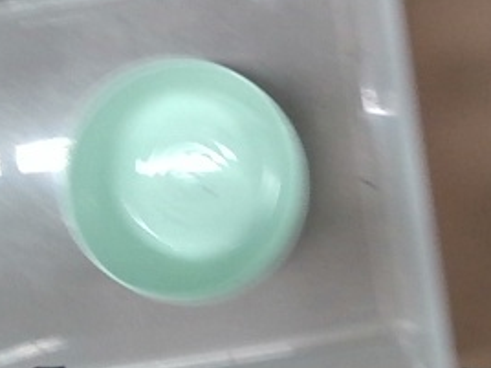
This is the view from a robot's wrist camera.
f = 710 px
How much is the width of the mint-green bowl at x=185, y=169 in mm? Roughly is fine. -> 125
